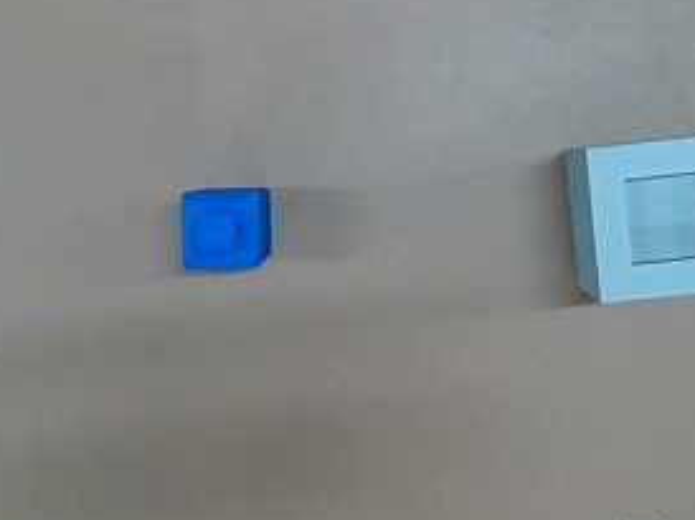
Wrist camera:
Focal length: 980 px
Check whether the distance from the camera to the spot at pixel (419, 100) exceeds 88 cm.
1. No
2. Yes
1
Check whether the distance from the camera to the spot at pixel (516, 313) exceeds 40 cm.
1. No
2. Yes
2
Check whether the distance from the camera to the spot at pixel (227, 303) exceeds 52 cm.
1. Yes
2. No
1
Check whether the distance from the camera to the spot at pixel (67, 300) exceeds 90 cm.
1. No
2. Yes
1
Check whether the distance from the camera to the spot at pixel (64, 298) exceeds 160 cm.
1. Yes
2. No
2
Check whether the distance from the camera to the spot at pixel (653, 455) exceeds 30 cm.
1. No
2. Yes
2
